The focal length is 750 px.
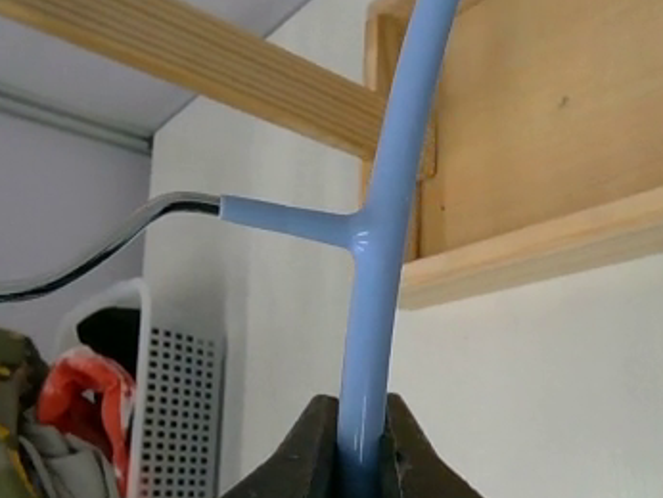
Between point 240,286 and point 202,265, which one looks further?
point 202,265

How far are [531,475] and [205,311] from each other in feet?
1.568

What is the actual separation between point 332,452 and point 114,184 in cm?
103.9

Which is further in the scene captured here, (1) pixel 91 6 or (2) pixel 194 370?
(2) pixel 194 370

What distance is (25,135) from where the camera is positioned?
40.98 inches

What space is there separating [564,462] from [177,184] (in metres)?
0.674

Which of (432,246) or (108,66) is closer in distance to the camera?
(432,246)

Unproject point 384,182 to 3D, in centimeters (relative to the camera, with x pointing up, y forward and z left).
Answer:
(1.1, 12.3, -0.9)

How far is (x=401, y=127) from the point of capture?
124 millimetres

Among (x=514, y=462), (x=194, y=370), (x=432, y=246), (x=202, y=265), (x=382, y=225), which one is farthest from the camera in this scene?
(x=202, y=265)

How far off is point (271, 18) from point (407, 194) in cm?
78.5

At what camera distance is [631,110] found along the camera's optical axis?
0.431 meters

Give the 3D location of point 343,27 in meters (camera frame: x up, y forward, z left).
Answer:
(0.208, 0.728, -0.013)

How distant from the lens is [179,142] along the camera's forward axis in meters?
0.996

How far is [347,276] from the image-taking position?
2.073 feet

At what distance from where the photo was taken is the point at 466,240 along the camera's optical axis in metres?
0.519

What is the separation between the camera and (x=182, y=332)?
0.731 m

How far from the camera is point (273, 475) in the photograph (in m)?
0.100

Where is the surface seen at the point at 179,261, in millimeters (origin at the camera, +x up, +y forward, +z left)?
(-16, 918, 182)

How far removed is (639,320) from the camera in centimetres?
40.2

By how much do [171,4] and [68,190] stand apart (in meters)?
0.663

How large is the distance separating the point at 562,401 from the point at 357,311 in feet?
1.144

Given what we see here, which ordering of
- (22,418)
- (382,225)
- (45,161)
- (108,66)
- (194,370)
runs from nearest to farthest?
(382,225), (22,418), (194,370), (108,66), (45,161)
